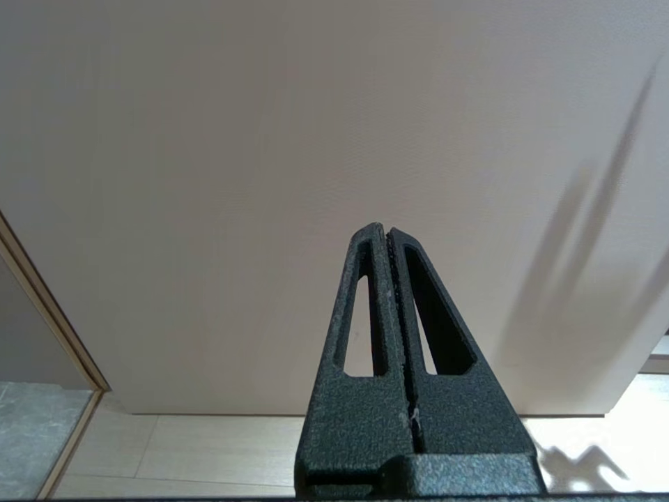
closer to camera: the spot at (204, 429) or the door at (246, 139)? door at (246, 139)
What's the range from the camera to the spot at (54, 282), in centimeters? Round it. 70
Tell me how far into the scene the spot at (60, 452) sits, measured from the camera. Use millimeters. 868
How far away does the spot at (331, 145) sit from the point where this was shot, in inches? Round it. 21
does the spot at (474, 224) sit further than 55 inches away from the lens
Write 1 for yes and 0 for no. 0
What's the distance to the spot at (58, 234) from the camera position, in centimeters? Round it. 64
